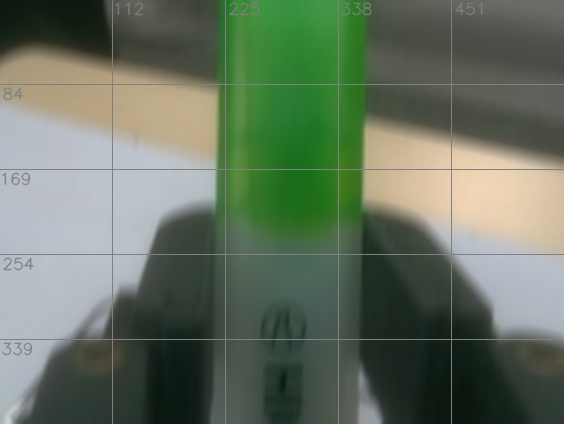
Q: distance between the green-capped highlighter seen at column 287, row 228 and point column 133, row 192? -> My estimate is 26.3 cm.
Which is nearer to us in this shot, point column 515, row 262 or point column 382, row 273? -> Point column 382, row 273 is the nearer one.
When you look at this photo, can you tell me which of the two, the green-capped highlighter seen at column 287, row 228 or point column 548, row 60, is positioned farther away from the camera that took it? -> point column 548, row 60
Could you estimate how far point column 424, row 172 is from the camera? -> 37.0 cm from the camera.
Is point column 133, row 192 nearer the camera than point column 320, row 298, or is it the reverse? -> Point column 320, row 298 is nearer the lens.
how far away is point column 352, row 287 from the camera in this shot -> About 8.6 cm from the camera.
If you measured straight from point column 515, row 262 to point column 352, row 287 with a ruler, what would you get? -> Around 22.4 cm, point to point.
